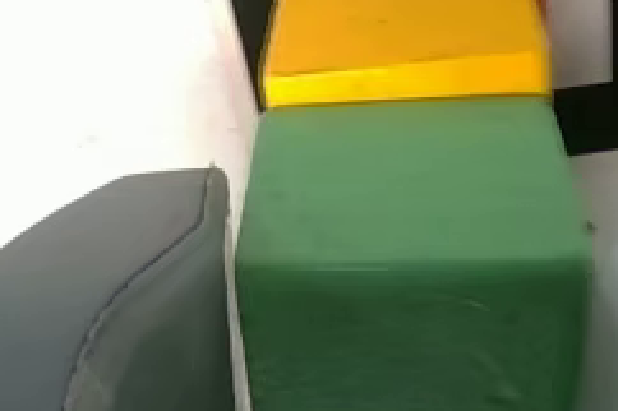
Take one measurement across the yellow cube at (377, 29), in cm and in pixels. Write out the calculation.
Physical size: about 4.0 cm
Opposite edges: (269, 33), (542, 23)
Size in the image = sqrt((542 - 269)^2 + (33 - 23)^2) = 273 px
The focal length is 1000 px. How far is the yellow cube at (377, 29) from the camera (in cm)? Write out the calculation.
Distance = focal length * physical size / size in the image = 1000 * 4.0 / 273 = 14.7 cm
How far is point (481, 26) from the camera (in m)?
0.14
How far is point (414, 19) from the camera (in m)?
0.15
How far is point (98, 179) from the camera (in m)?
0.25
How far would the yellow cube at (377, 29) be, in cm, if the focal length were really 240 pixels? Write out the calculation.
Distance = focal length * physical size / size in the image = 240 * 4.0 / 273 = 3.5 cm
